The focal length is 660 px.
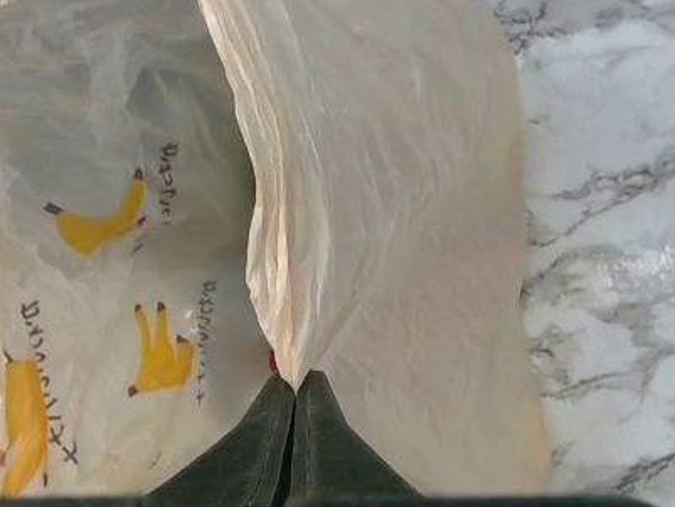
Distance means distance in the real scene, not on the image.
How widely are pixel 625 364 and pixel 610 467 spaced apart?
5.8 cm

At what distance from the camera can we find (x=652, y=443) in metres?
0.354

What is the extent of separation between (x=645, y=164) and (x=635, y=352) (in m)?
0.108

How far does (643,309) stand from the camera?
36.8 centimetres

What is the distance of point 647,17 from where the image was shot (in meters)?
0.397

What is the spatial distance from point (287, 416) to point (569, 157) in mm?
334

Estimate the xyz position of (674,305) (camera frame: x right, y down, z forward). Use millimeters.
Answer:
(185, 29, 363)

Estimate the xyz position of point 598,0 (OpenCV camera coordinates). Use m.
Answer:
(0.158, -0.152, 0.410)

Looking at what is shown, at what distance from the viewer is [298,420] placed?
11.1cm

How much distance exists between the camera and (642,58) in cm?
39.4

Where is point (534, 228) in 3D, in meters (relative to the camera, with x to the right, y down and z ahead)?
(0.118, -0.015, 0.400)

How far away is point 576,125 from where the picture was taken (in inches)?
15.82

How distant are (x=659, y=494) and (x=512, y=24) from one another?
293 mm

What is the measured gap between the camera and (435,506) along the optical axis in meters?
0.033

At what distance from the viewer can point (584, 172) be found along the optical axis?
1.296 feet

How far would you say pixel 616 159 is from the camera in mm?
389

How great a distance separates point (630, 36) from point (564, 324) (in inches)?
6.87
